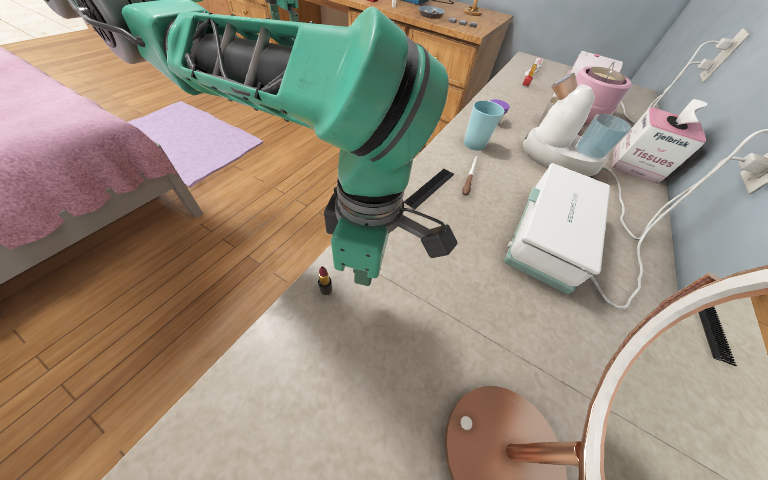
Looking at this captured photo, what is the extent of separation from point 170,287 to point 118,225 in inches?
21.33

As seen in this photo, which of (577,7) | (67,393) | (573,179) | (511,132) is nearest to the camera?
(573,179)

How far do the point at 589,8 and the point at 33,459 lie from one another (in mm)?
3060

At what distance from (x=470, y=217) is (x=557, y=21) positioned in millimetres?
1815

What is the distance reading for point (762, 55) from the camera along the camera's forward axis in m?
0.618

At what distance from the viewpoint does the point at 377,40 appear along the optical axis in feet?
0.471

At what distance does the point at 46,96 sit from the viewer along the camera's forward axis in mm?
1129

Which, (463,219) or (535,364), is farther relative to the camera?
(463,219)

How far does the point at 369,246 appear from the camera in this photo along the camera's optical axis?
24.0 centimetres

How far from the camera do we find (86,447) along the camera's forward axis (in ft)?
2.914

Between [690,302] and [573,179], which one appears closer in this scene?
[690,302]

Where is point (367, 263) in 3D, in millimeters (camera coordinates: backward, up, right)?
(-257, -22, -16)

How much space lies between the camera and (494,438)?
31.2 cm

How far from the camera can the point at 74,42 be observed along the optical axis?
8.864 ft

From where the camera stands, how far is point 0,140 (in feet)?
2.908

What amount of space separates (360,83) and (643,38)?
2.178m

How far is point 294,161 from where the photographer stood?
1877mm

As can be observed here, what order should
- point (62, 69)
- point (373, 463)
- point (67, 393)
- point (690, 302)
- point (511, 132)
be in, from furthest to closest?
1. point (62, 69)
2. point (67, 393)
3. point (511, 132)
4. point (373, 463)
5. point (690, 302)

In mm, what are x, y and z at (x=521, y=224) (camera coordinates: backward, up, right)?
(-522, 30, 265)

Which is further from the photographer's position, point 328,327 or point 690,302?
point 328,327

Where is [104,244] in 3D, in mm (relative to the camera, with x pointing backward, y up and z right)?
(-1350, -22, -1394)

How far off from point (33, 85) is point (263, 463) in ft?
6.203

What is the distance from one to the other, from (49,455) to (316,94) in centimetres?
146.8
